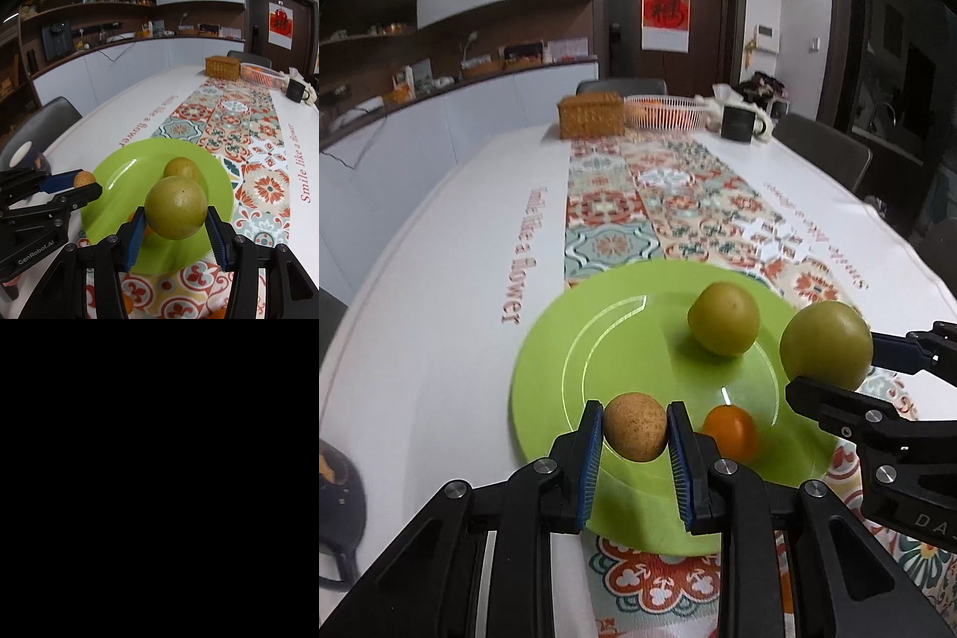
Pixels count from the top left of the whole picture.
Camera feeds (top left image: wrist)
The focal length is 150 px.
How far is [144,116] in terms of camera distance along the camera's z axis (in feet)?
1.271

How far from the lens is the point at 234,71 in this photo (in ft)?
1.800

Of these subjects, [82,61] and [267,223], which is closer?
[267,223]

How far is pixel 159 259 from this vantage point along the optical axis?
138 millimetres

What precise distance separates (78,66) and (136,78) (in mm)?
619

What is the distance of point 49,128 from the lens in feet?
1.313

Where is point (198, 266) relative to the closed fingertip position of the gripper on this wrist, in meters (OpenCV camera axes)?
(0.027, 0.078, 0.012)

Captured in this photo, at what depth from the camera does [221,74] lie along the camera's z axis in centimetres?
58.4

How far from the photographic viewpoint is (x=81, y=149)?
0.329 m

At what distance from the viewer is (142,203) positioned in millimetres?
206

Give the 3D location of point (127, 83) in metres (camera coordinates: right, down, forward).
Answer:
(-0.293, -0.659, 1.182)

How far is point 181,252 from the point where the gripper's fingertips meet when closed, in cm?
5.8

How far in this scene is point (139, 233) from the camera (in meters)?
0.088

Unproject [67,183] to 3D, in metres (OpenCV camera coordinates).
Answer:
(-0.104, 0.025, 0.147)

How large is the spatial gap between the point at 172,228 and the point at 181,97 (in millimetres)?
443

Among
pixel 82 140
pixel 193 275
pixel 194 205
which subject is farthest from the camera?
pixel 82 140

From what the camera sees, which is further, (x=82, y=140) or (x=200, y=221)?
(x=82, y=140)

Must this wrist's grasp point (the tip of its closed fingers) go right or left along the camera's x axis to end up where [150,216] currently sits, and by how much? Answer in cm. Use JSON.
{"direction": "left", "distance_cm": 2.1}

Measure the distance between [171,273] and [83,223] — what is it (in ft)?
0.429

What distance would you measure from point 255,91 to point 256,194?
51.4 centimetres

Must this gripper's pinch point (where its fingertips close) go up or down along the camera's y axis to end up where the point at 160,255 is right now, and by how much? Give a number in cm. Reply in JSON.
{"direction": "down", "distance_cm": 6.0}

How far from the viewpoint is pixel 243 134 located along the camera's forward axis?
29.0cm

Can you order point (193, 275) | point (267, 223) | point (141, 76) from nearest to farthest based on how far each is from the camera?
point (193, 275)
point (267, 223)
point (141, 76)

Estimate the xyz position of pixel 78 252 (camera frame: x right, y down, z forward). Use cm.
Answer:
(-4.6, 4.9, 6.3)

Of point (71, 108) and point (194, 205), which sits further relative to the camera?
point (71, 108)

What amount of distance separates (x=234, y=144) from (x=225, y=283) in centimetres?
24.3

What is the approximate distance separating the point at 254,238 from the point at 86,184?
8.27 inches
